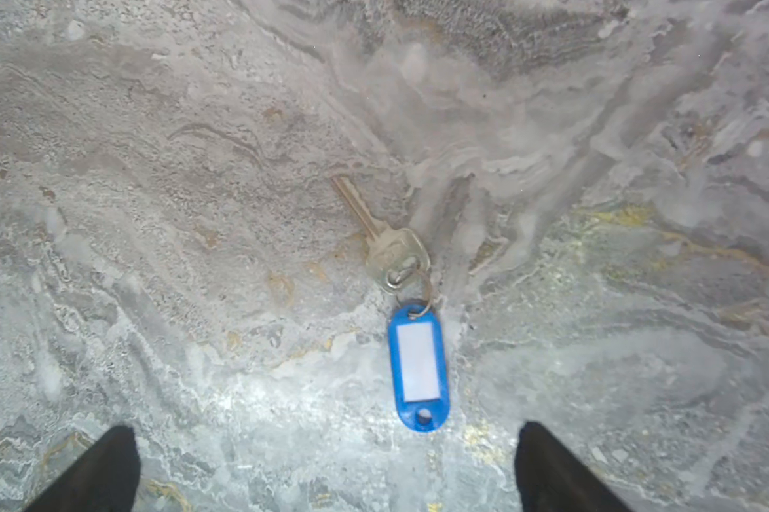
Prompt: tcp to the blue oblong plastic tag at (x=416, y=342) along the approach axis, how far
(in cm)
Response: Approximately 7.5 cm.

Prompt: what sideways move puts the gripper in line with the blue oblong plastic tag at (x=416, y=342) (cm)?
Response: Roughly 4.1 cm right for the blue oblong plastic tag at (x=416, y=342).

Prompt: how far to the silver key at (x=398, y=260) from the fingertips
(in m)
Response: About 0.101 m straight-line.

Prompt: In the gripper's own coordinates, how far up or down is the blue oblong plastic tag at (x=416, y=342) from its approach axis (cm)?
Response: In the gripper's own frame, the vertical correction needed to align with the blue oblong plastic tag at (x=416, y=342) is 4.4 cm down.

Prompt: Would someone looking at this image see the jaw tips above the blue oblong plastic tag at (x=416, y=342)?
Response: No.

